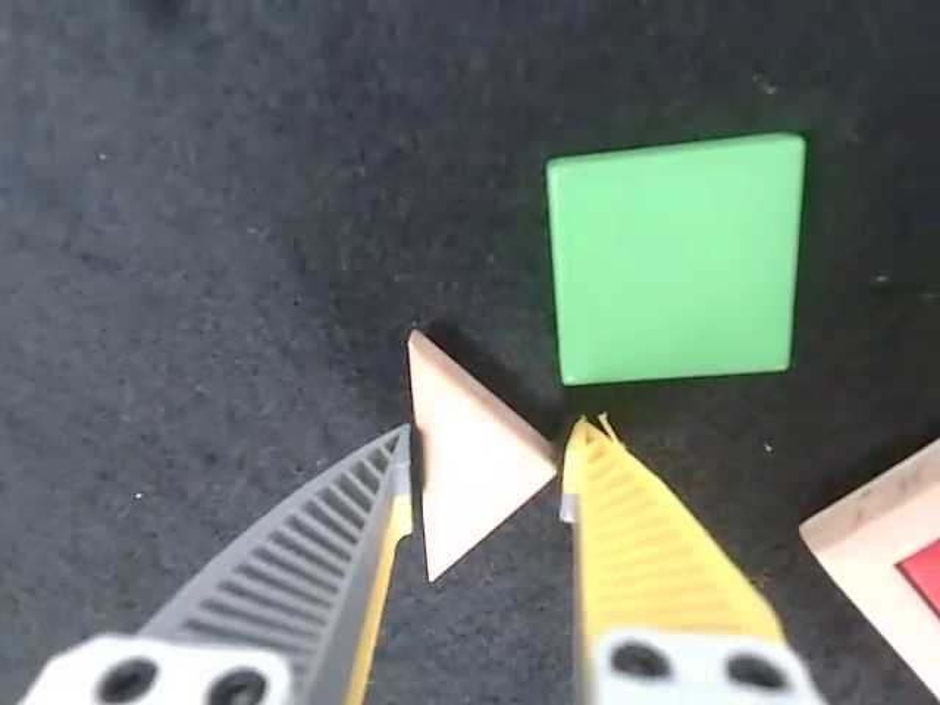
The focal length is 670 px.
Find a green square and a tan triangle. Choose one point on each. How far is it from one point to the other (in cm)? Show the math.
Green square: at (677, 238), depth: about 9.3 cm
Tan triangle: at (488, 461), depth: about 11.1 cm
Offset in the image plane: about 4.3 cm
Depth offset = 11.1 - 9.3 = 1.8 cm
Straight-line distance = sqrt(offset in the image plane^2 + depth offset^2) = sqrt(4.3^2 + 1.8^2) = 4.7 cm
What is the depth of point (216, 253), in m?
0.11
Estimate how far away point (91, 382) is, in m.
0.12
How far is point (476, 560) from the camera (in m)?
0.13
